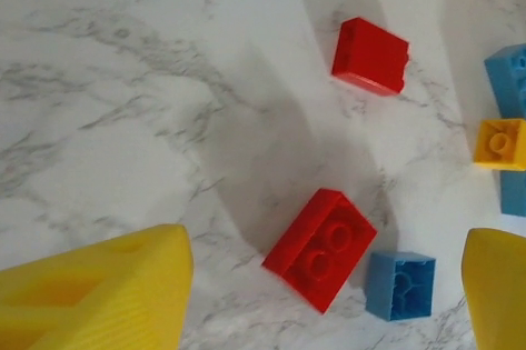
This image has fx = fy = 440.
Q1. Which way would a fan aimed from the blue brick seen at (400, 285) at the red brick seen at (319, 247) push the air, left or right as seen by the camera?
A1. Left.

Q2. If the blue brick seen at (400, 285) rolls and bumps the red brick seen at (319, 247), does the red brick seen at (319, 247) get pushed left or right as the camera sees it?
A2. Left.

